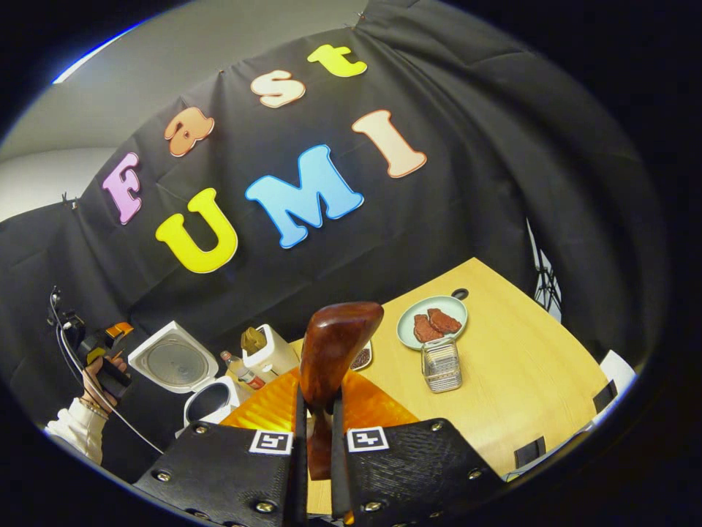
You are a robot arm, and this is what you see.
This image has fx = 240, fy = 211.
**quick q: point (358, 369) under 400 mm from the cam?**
No

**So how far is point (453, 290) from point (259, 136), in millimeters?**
914 mm

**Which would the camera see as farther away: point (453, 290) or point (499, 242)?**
Point (499, 242)

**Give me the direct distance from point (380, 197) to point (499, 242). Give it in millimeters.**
526 mm

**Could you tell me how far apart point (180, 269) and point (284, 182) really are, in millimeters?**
573 mm

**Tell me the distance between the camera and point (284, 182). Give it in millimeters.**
775 mm

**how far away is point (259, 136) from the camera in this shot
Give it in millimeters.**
707 mm

